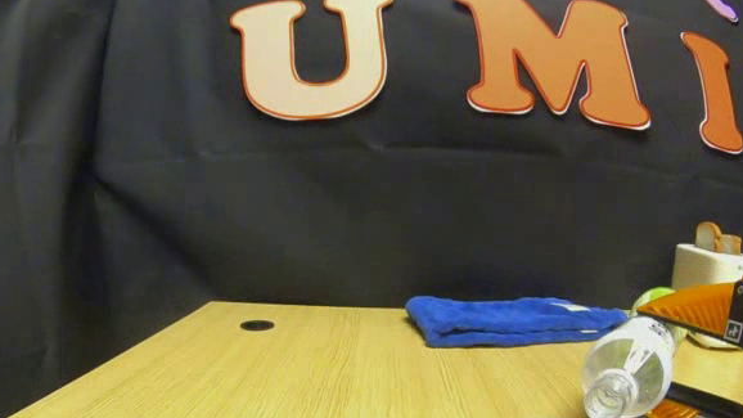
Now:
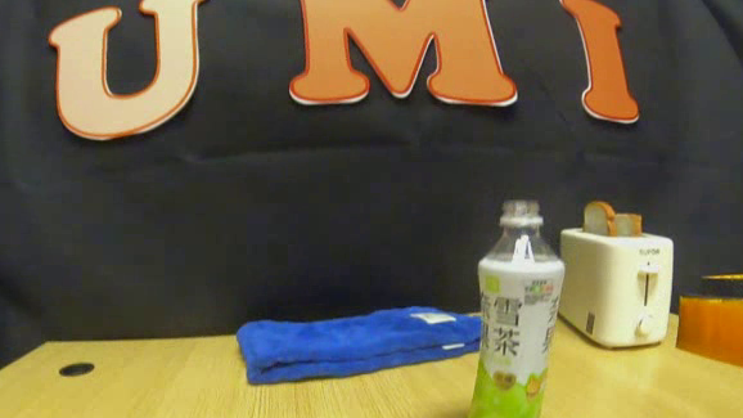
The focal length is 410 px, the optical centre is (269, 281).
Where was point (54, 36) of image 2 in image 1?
[236, 20]
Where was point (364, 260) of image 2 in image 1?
[519, 252]
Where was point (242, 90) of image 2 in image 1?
[423, 92]
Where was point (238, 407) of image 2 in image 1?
[425, 363]
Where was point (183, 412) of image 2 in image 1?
[378, 364]
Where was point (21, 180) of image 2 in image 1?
[205, 149]
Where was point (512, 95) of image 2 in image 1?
[646, 122]
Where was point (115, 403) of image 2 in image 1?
[311, 354]
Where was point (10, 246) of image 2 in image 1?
[188, 209]
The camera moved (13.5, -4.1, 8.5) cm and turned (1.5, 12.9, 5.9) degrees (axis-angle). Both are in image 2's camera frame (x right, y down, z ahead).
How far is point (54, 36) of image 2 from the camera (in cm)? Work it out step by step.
Match in image 1: (236, 20)
Lens distortion: too large to triangulate
Estimated depth: about 58.7 cm
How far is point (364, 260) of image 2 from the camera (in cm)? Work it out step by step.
Match in image 1: (519, 252)
Lens distortion: too large to triangulate
Estimated depth: about 63.3 cm
